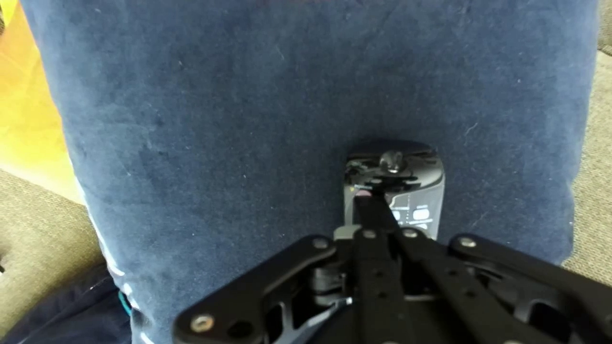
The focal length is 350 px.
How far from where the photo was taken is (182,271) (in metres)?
0.223

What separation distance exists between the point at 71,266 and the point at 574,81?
62.5 centimetres

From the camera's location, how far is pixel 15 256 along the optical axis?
48.5cm

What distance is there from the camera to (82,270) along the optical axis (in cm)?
51.8

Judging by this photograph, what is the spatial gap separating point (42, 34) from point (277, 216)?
16.1 centimetres

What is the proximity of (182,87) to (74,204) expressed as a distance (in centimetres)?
40.8

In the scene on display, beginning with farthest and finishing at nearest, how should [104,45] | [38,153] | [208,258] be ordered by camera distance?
1. [38,153]
2. [208,258]
3. [104,45]

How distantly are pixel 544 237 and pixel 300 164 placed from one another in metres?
0.187

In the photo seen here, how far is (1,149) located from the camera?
0.307 meters

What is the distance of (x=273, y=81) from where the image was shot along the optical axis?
187mm

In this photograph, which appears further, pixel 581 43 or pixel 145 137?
pixel 581 43

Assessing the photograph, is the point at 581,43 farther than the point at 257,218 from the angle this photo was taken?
Yes

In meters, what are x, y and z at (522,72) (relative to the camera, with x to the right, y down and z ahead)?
(0.129, -0.061, 0.212)

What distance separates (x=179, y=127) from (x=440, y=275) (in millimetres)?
151

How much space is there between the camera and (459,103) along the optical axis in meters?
0.204

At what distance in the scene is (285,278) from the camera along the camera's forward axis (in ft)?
0.334

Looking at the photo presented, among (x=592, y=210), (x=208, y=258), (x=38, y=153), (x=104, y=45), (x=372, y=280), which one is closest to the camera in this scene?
(x=372, y=280)

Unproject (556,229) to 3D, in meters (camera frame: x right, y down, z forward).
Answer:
(0.179, 0.040, 0.253)

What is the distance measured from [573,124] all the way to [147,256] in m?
0.295

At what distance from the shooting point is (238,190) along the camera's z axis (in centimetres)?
20.0

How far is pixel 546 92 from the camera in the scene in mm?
220

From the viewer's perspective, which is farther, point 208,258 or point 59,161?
point 59,161

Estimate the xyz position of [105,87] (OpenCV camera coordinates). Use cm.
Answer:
(-10.7, -4.6, 18.7)
